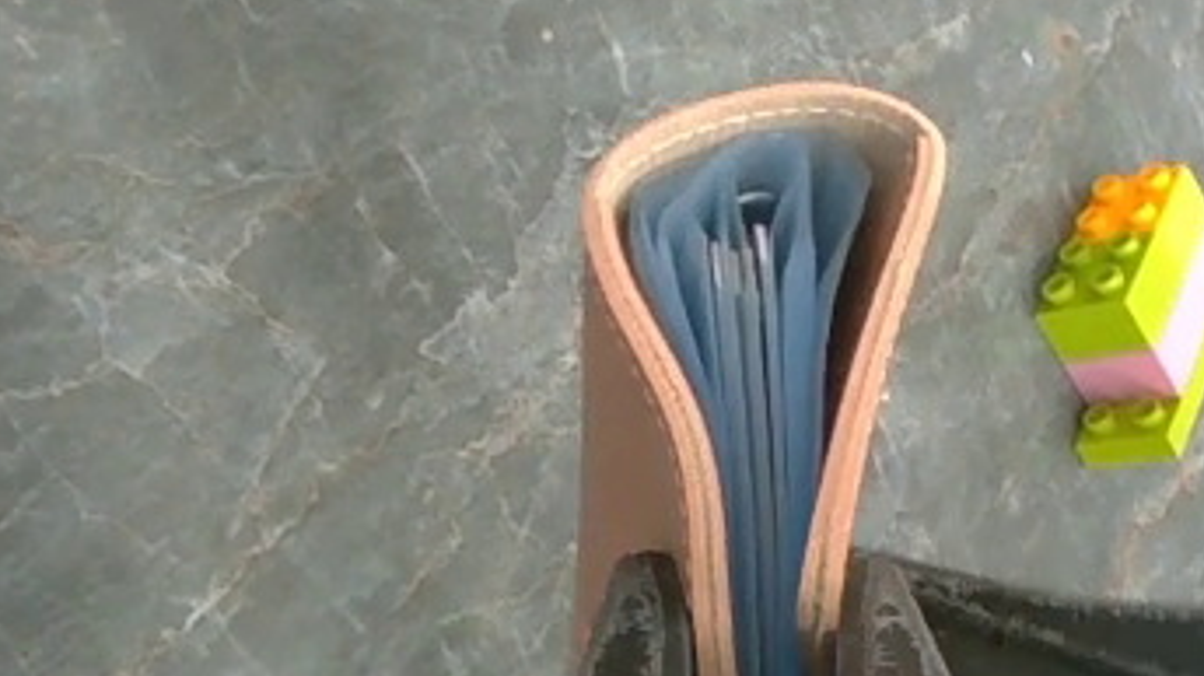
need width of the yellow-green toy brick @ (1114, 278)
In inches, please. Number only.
1.4

